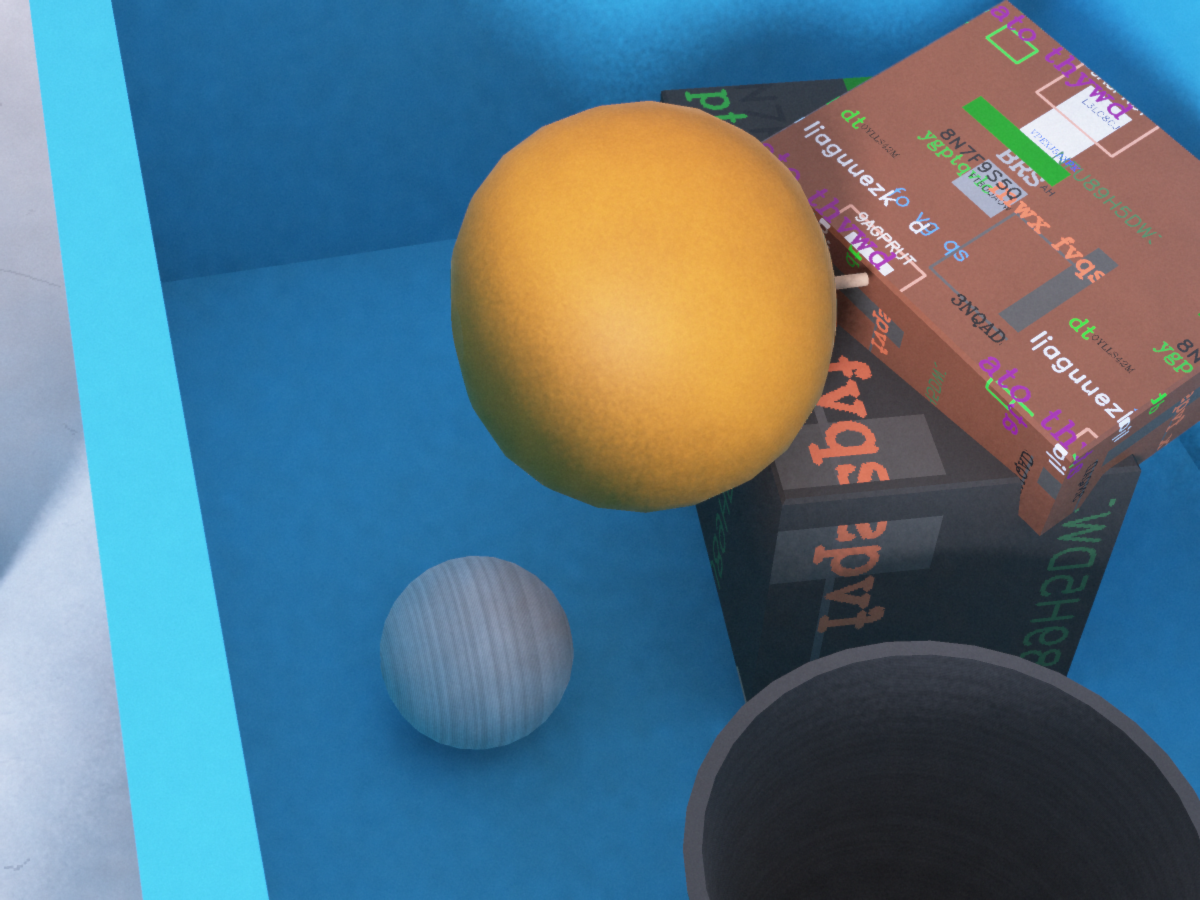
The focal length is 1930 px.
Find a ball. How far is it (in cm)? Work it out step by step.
Location: (476, 652)
Endpoints: (408, 585), (544, 721)
Size in the image = sqrt((544 - 408)**2 + (721 - 585)**2) = 192 px
Actual size ~ 3.9 cm
Depth = focal length * actual size / size in the image = 1930 * 3.9 / 192 = 39.2 cm
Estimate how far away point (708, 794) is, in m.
0.310
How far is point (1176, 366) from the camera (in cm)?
36.0
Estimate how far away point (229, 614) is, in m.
0.427
